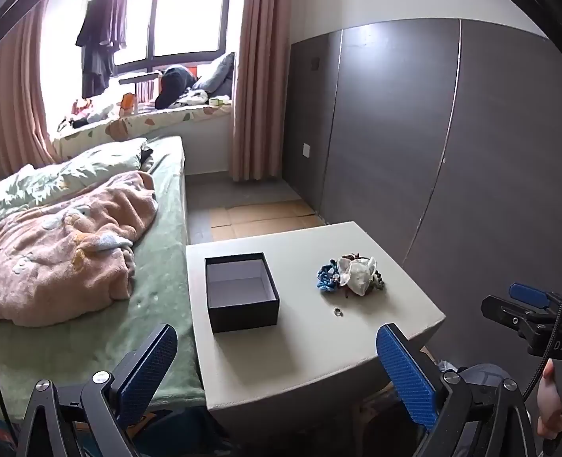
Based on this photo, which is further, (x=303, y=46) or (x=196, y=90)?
(x=196, y=90)

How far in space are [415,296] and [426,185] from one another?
0.515 meters

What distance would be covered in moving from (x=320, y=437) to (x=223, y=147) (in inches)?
75.35

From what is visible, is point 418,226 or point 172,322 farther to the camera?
point 418,226

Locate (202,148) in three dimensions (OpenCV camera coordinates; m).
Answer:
(-0.606, -0.636, 1.779)

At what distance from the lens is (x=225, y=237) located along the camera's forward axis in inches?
51.99

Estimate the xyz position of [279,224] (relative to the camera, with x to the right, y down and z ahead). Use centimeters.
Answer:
(-1.2, -2.6, 146.3)

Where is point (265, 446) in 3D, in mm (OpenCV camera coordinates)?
(-39, 591, 467)

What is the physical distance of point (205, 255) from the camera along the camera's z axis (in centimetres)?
49.2

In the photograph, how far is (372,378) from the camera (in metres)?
0.396

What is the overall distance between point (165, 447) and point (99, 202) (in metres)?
0.561

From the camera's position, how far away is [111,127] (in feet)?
4.552

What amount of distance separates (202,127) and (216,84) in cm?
42.7

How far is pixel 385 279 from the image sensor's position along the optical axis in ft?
1.517

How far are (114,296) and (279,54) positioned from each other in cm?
179.8

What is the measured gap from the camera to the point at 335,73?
3.725 ft

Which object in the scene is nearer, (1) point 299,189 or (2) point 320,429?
(2) point 320,429

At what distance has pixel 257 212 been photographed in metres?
1.575

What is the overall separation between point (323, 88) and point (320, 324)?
1366 mm

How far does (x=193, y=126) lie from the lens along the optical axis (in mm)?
1652

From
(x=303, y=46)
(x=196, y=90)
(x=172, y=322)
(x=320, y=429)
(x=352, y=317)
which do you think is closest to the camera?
(x=172, y=322)

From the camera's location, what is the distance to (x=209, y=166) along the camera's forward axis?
1.885 m

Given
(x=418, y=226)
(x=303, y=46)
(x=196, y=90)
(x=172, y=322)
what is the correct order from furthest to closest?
1. (x=196, y=90)
2. (x=303, y=46)
3. (x=418, y=226)
4. (x=172, y=322)
